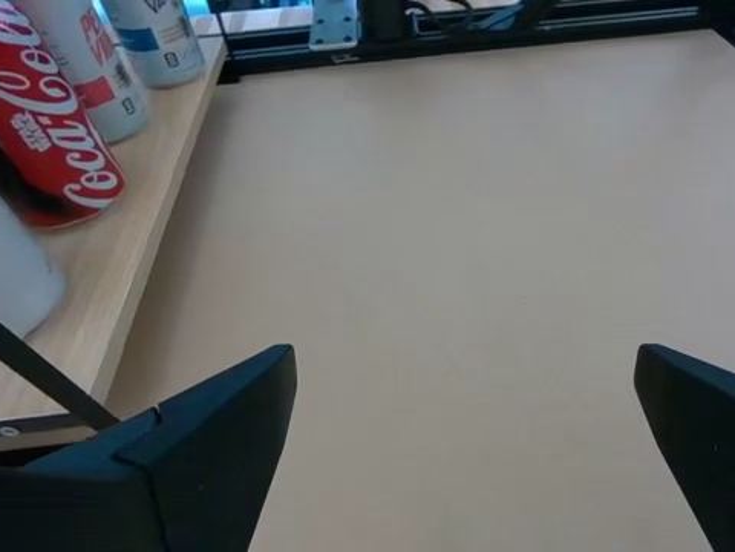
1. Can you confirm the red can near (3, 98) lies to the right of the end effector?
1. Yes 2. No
2.
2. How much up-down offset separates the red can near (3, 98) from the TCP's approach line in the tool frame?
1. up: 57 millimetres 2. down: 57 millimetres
1.
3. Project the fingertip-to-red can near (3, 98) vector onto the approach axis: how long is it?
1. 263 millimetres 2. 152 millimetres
2.
